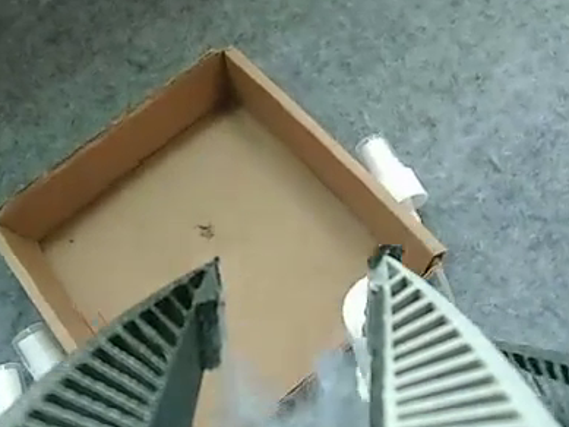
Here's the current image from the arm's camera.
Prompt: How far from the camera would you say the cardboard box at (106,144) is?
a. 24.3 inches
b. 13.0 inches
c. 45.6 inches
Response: b.

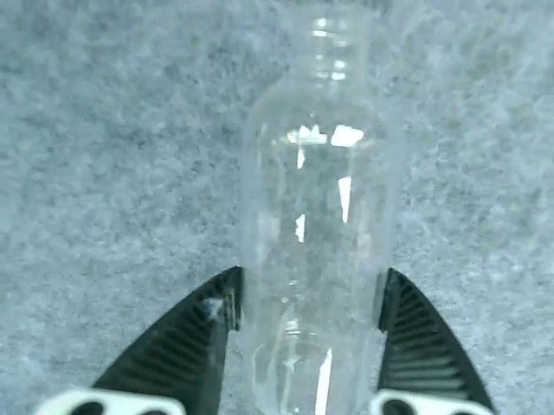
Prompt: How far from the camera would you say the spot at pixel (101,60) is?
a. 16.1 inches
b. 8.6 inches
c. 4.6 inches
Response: c.

